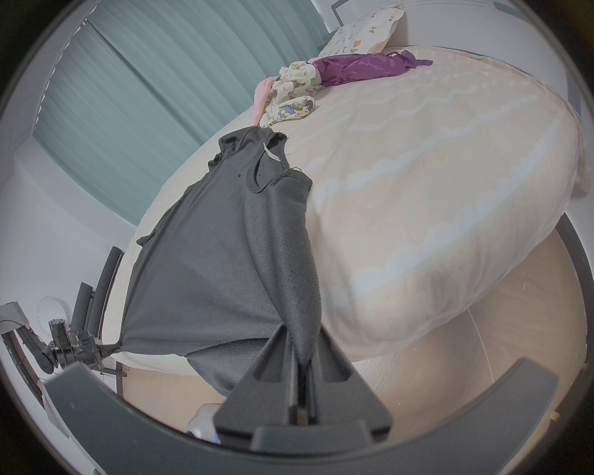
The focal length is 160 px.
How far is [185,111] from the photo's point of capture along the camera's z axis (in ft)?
3.505

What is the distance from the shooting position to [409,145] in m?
0.126

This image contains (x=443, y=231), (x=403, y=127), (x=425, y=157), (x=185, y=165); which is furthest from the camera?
(x=185, y=165)

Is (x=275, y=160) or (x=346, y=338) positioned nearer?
(x=346, y=338)

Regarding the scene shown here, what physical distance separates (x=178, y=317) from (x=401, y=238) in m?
0.236

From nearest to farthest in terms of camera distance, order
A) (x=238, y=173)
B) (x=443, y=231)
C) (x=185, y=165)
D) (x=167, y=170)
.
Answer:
1. (x=443, y=231)
2. (x=238, y=173)
3. (x=185, y=165)
4. (x=167, y=170)

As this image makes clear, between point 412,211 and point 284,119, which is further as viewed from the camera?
point 284,119

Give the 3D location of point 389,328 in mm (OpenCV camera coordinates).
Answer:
(60, 58, 87)

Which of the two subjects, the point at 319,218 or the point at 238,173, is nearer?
the point at 319,218

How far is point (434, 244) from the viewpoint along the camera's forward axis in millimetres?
82

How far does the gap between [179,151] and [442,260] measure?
6.733 feet

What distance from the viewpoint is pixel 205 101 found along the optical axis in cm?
106.4

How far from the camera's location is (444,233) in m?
0.082

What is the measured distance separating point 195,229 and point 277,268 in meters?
0.205

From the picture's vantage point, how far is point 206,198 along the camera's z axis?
0.272 metres

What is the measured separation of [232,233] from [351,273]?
0.136 metres

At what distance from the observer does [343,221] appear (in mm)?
122

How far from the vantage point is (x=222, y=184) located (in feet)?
0.875

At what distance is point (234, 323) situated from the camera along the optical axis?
0.115 m

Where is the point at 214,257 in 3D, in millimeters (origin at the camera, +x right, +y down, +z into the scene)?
(-96, 23, 174)

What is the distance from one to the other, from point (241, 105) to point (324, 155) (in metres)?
1.612

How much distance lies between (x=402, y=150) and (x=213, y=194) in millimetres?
290

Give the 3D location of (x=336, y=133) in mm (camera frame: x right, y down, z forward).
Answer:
(56, -145, 196)
